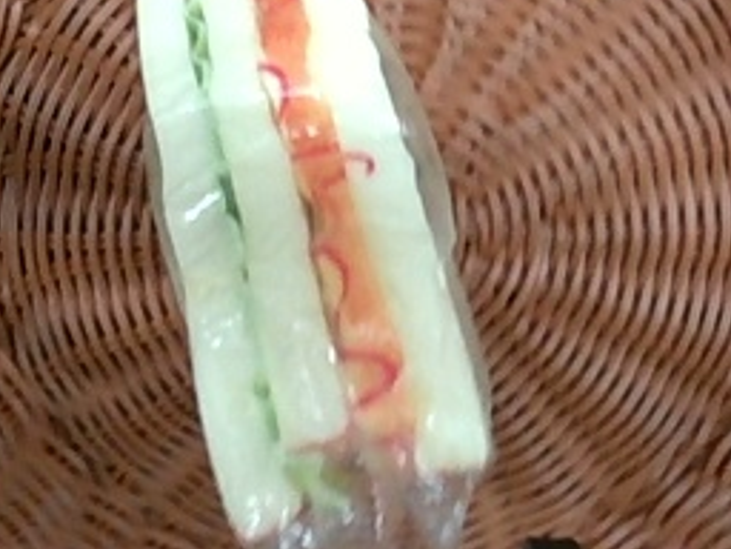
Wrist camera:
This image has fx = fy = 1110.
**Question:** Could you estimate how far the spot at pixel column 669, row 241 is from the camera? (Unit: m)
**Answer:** Approximately 0.297 meters.

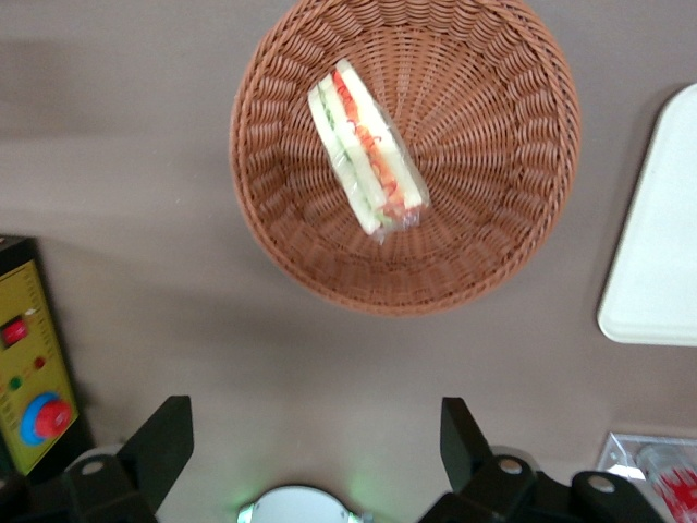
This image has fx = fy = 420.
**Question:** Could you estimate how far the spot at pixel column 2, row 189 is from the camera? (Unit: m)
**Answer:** Approximately 0.447 meters.

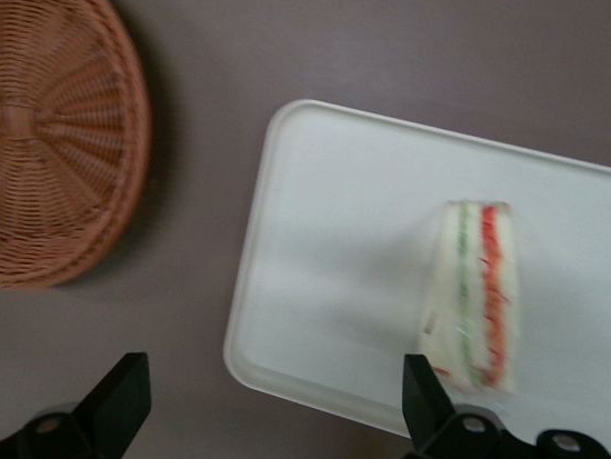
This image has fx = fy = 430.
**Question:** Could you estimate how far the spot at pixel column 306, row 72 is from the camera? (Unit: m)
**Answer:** Approximately 0.352 meters.

